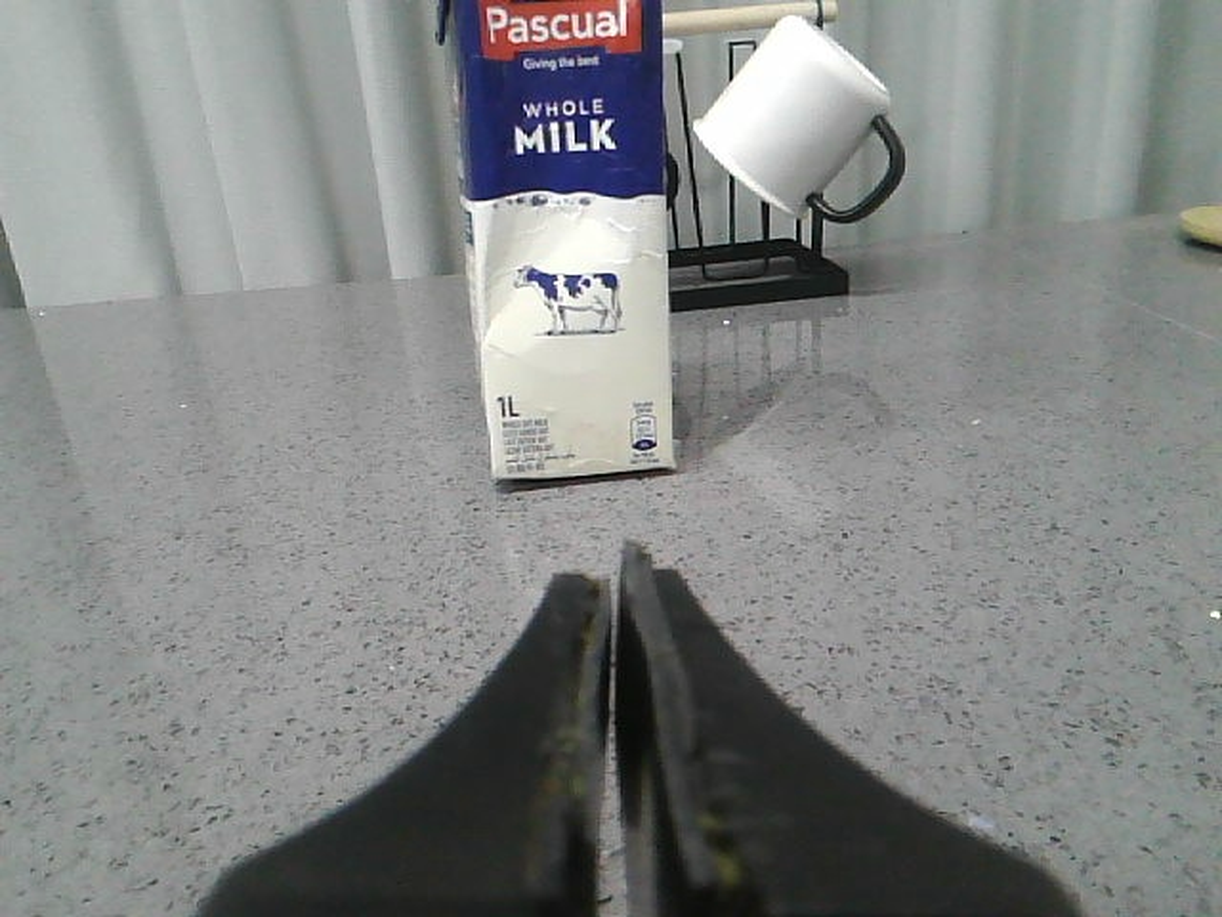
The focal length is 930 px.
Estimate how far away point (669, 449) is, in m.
0.37
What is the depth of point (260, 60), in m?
0.69
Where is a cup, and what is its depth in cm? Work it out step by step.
Position in the image: (804, 104)
Endpoints: (739, 71), (889, 195)
Span in pixels = sqrt((889 - 739)**2 + (195 - 71)**2) = 195 px
Physical span ~ 11.6 cm
Depth = focal length * physical span / span in pixels = 930 * 11.6 / 195 = 55.3 cm
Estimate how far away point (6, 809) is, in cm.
22.6
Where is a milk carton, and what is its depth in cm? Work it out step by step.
Position in the image: (558, 77)
Endpoints: (466, 240), (664, 233)
Span in pixels = sqrt((664 - 466)**2 + (240 - 233)**2) = 198 px
Physical span ~ 7.2 cm
Depth = focal length * physical span / span in pixels = 930 * 7.2 / 198 = 33.8 cm
